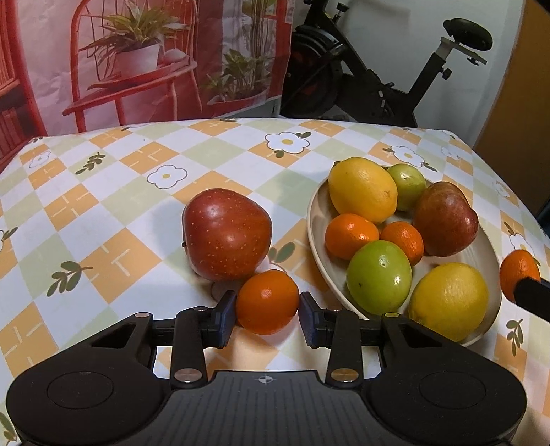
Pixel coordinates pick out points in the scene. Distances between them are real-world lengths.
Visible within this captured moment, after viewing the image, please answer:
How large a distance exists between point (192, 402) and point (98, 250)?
0.628ft

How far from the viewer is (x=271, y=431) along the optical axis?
0.134 feet

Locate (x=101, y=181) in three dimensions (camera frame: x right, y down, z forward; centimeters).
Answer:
(-19.2, -4.9, 24.8)

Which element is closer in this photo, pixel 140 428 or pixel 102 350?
pixel 140 428

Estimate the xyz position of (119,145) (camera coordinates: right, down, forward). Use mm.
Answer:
(-206, -106, 300)

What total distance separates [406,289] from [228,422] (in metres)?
0.143

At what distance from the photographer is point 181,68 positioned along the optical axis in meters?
0.708

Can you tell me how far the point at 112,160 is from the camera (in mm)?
277

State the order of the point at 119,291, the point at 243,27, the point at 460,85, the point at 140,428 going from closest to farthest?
1. the point at 140,428
2. the point at 119,291
3. the point at 243,27
4. the point at 460,85

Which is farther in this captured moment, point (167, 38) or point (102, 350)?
point (167, 38)

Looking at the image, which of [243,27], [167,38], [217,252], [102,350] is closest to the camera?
[102,350]

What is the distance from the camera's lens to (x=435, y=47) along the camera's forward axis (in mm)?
884

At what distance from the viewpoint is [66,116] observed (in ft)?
1.606

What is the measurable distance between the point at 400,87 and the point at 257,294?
4.602 ft

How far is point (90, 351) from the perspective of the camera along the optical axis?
0.057 meters

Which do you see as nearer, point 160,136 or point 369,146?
point 160,136

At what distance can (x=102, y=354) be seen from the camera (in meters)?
0.058

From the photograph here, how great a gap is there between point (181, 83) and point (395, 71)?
103.2 centimetres

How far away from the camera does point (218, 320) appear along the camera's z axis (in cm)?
10.3

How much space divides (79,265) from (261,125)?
289 mm

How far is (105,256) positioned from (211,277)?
0.105 meters

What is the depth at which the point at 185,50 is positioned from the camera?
676mm

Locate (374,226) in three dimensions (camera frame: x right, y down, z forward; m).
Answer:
(0.075, 0.002, 0.191)
